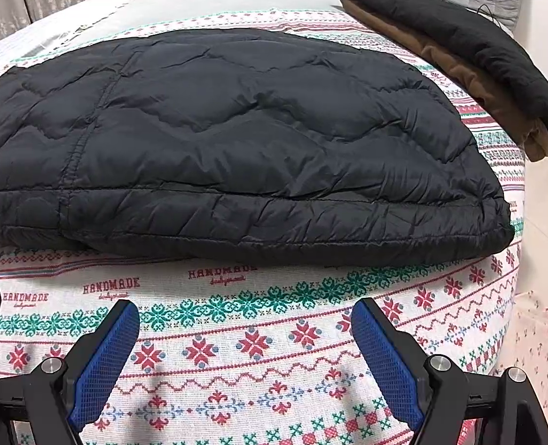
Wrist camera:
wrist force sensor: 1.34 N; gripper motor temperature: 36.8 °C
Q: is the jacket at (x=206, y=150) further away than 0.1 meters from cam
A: yes
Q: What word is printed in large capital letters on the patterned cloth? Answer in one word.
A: Handmade
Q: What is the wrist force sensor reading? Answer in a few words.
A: 1.34 N
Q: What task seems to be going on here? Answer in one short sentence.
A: The gripper seems to be handling or folding clothing on a covered surface.
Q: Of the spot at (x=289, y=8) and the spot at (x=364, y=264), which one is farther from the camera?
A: the spot at (x=289, y=8)
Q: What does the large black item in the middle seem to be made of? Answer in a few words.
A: quilted, padded synthetic fabric
